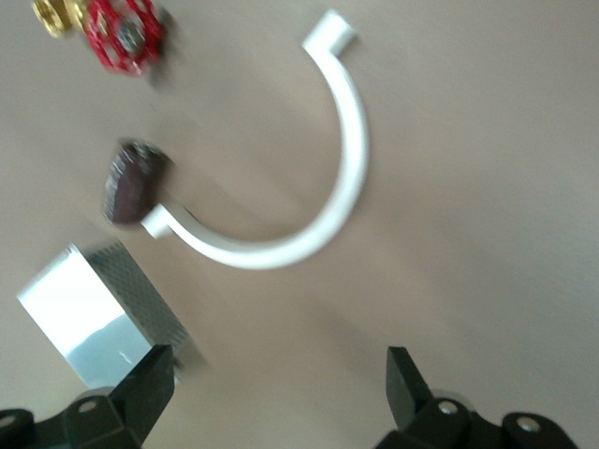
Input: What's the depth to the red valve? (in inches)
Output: 9 in
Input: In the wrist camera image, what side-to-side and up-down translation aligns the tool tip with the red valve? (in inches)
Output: left by 4 in / up by 7 in
